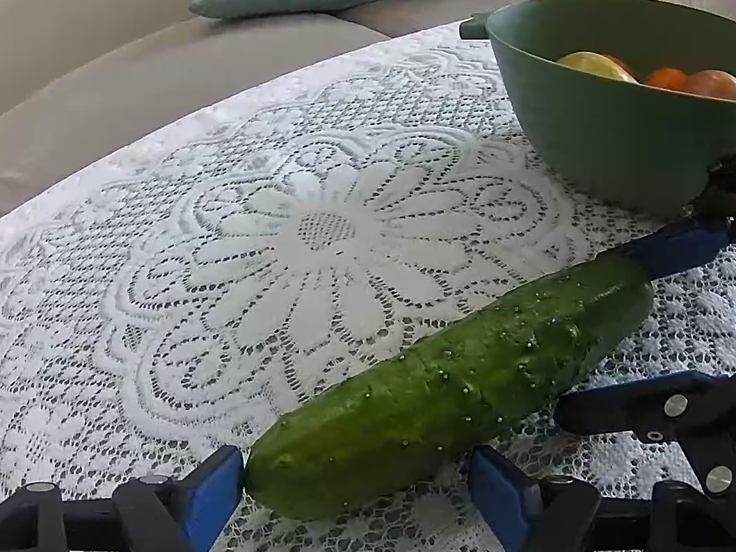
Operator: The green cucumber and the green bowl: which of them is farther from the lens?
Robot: green bowl
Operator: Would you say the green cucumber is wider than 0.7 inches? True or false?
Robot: true
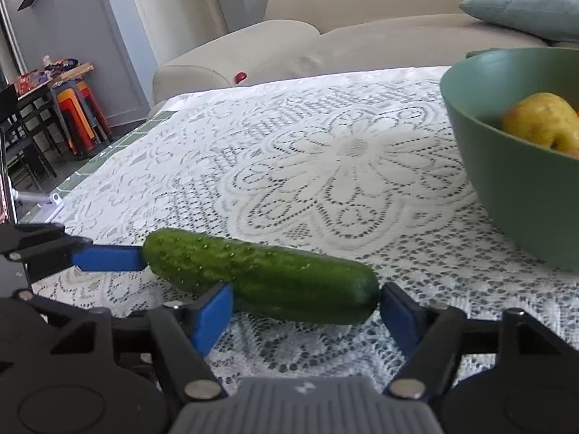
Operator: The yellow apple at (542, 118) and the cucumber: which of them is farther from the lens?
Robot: yellow apple
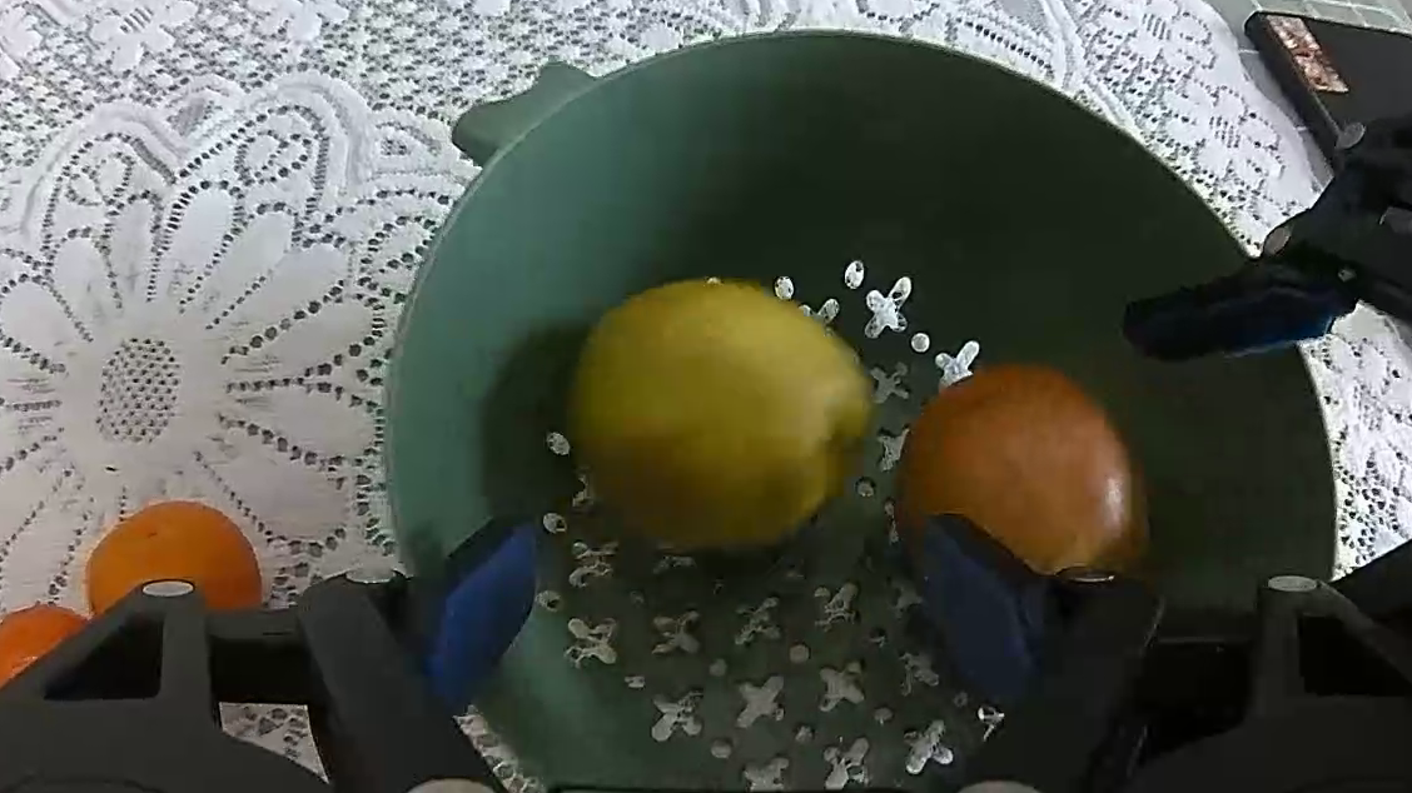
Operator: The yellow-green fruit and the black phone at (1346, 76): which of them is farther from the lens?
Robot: black phone
